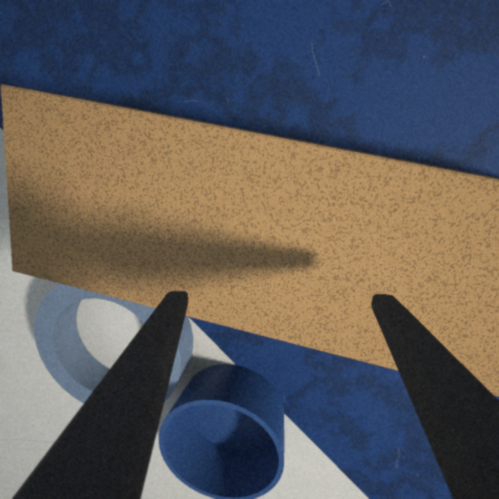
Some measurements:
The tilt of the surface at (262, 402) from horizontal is 85°.
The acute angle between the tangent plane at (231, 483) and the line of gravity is 4°.
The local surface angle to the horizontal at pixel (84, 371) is 90°.
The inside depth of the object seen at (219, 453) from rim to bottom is 3 cm.
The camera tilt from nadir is 21°.
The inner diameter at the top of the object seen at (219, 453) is 7 cm.
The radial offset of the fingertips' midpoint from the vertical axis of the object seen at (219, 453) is 14 cm.
